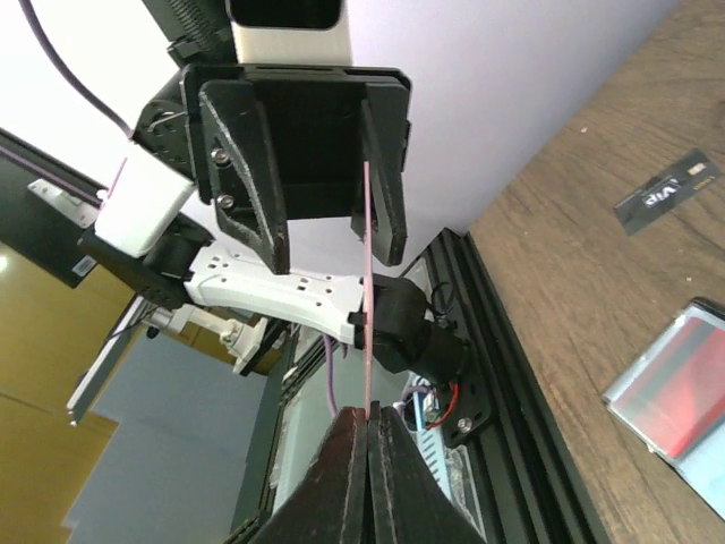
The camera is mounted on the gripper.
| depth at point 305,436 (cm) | 81 |
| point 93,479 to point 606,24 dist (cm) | 349 |
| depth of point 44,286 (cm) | 318 |
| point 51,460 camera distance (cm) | 283 |
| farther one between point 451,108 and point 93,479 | point 93,479 |
